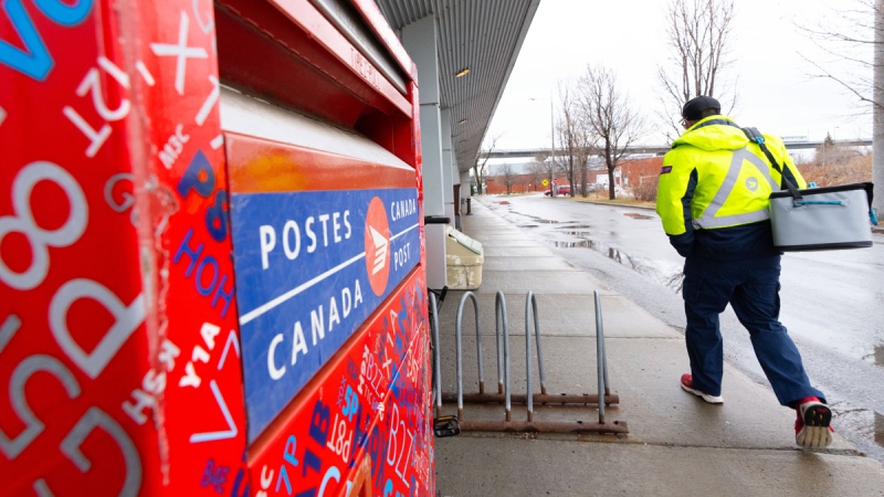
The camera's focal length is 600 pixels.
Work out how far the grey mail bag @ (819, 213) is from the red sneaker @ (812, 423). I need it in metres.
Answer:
around 1.01 m
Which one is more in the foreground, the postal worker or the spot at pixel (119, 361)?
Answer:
the spot at pixel (119, 361)
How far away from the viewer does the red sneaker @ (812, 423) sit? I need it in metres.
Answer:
around 2.87 m
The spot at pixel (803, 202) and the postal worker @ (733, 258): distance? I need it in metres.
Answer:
around 0.41 m
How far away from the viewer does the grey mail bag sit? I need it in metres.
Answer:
around 2.93 m
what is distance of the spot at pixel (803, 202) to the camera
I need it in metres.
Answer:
around 2.92 m
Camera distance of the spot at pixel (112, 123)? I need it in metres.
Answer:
around 0.89 m
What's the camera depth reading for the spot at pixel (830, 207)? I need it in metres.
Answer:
around 2.95 m
